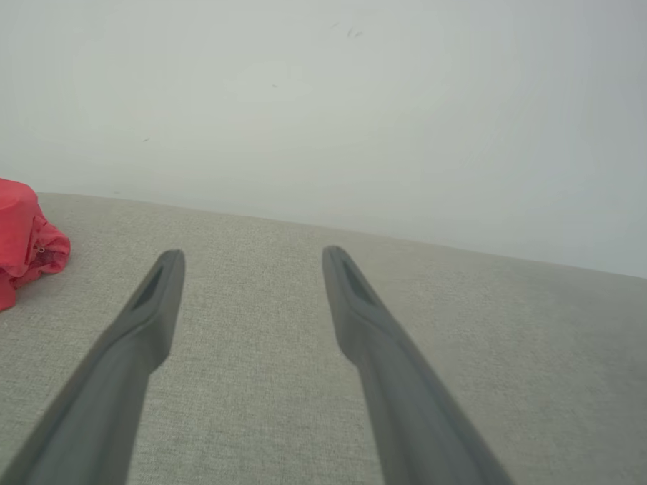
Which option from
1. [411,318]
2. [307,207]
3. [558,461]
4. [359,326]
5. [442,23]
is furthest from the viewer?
[307,207]

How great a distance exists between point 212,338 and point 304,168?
16.53 inches

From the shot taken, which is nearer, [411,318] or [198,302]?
[198,302]

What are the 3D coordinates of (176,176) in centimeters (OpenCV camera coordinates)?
(-26.7, -12.2, 61.2)

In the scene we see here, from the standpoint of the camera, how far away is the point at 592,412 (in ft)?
0.98

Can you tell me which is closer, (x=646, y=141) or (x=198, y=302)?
(x=198, y=302)

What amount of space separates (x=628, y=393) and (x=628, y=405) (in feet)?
0.05

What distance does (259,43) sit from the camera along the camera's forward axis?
0.53 m

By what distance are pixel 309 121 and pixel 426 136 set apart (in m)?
0.20

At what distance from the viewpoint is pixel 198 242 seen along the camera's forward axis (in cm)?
38.2

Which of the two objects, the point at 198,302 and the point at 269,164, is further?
the point at 269,164

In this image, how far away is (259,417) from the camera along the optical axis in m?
0.22

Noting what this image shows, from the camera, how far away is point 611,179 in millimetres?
695

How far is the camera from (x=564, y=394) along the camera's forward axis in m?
0.31

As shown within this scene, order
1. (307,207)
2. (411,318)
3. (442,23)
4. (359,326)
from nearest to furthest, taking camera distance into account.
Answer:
1. (359,326)
2. (411,318)
3. (442,23)
4. (307,207)

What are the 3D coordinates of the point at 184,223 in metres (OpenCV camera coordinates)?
(-0.174, -0.023, 0.420)

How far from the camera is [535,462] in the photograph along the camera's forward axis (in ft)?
0.82

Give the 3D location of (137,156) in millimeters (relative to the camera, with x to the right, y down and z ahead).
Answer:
(-333, -155, 588)

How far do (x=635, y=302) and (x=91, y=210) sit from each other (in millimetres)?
712

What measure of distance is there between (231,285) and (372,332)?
0.888ft

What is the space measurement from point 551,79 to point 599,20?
4.02 inches

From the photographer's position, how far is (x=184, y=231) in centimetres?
40.2

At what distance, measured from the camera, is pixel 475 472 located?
0.05m
